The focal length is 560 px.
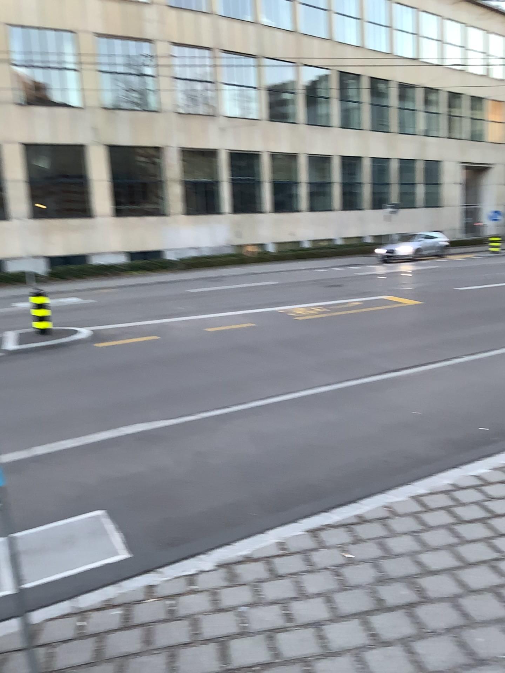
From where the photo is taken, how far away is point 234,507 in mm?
3445

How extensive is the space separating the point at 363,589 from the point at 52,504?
2.15m

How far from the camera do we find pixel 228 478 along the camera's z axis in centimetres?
389

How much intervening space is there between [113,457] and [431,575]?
8.93 feet

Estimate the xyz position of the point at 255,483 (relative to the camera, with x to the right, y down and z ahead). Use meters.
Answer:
(0.03, 1.04, 3.77)

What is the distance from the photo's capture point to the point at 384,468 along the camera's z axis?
12.6 ft

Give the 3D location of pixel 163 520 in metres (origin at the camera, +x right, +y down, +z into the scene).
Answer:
(-0.53, 1.15, 3.35)

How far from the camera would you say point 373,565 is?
2.70 meters

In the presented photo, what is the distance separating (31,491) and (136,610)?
1721 millimetres

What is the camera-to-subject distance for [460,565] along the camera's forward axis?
2.62m

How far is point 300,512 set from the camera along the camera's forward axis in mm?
3301

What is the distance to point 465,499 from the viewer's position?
10.7ft

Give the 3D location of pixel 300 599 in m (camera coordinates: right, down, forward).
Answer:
(0.22, 1.21, 2.49)

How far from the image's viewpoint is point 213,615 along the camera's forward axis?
243 cm

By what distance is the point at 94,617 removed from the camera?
8.17ft
